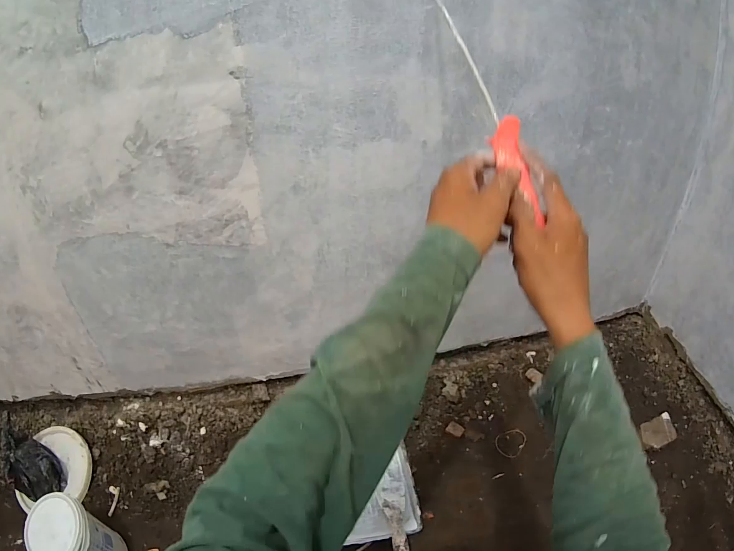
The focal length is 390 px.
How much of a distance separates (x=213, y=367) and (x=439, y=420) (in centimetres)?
60.5

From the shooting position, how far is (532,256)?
28.8 centimetres

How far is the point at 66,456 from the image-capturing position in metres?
0.716

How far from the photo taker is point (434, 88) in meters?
0.639

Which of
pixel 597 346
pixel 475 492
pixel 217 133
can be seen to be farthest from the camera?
pixel 475 492

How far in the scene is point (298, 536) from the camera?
0.219 metres

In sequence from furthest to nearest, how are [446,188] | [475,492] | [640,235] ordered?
1. [640,235]
2. [475,492]
3. [446,188]

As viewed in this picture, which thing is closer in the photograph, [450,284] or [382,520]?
[450,284]

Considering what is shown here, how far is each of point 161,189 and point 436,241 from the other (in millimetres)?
568

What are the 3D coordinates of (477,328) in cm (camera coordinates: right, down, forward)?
(31.6, 14.8, 106.1)

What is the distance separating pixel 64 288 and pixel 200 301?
33.8 centimetres

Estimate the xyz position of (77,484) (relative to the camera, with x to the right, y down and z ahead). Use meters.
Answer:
(-0.741, 0.506, 0.655)

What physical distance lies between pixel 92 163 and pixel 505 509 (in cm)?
116.2

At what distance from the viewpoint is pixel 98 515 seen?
0.621 metres

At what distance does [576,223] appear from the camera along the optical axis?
291 millimetres

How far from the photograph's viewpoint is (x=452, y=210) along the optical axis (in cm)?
29.4

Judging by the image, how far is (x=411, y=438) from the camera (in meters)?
0.899

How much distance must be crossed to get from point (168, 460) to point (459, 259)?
2.920 feet

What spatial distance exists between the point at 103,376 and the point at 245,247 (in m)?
0.552

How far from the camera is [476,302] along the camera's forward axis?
107.1cm

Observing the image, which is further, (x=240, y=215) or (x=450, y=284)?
(x=240, y=215)

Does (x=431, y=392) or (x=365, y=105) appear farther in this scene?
(x=431, y=392)

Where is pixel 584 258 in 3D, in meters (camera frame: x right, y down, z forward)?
(0.185, -0.018, 0.291)
